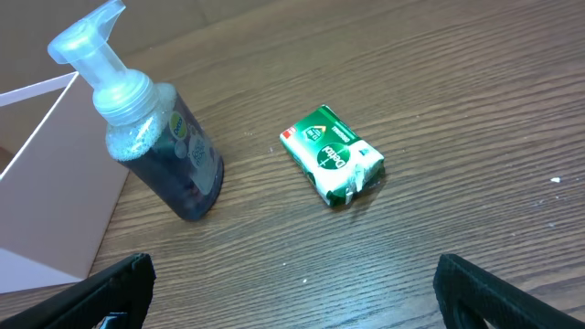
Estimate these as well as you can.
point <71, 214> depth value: 26.4 cm
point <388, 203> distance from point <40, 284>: 31.5 cm
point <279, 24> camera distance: 48.2 cm
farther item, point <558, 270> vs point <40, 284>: point <40, 284>
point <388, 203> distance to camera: 23.5 cm
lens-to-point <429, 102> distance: 28.9 cm
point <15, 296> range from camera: 27.7 cm
